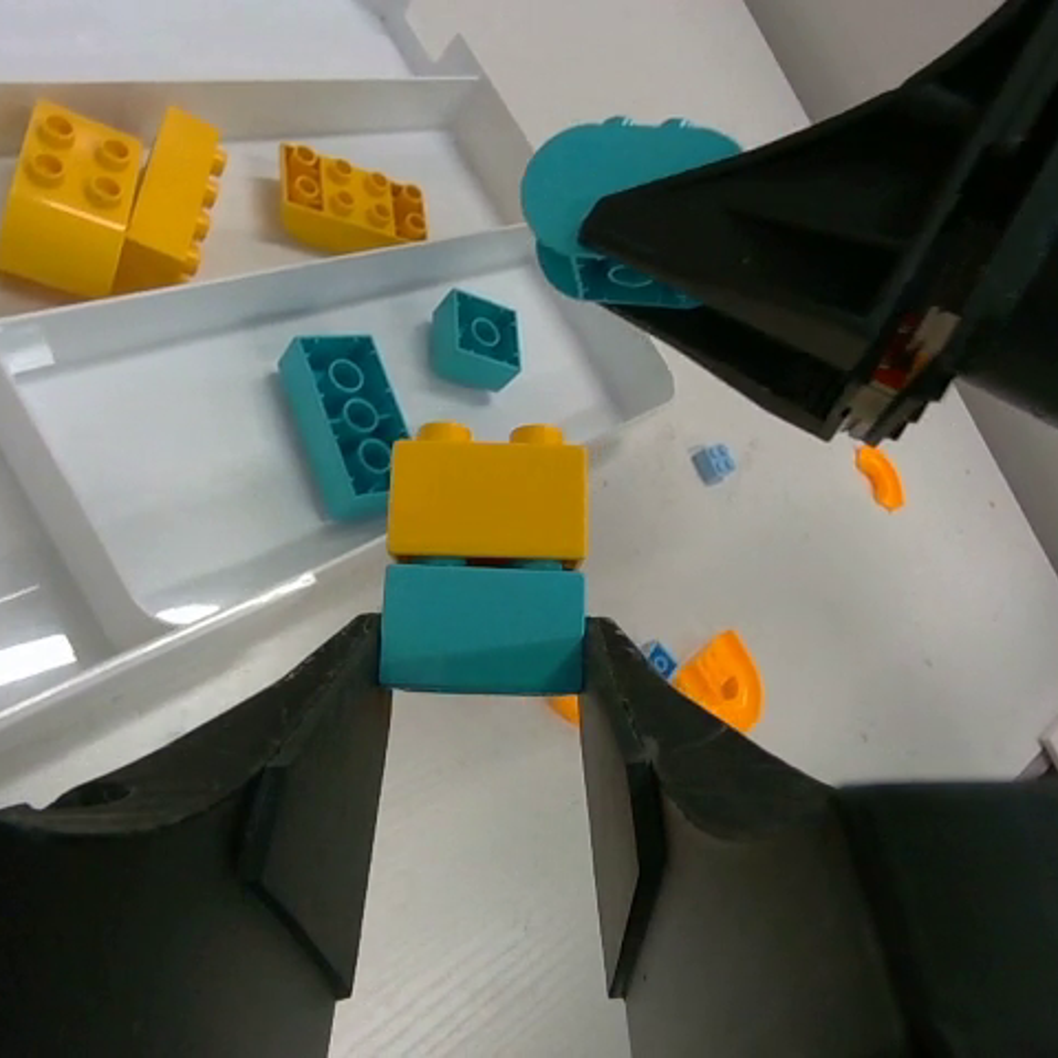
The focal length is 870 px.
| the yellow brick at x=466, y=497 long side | 3.2 centimetres |
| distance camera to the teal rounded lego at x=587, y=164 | 23.3 centimetres |
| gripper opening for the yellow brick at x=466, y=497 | 1.9 centimetres |
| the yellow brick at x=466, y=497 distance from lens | 14.1 centimetres |
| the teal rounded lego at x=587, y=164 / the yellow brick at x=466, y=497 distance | 13.4 centimetres |
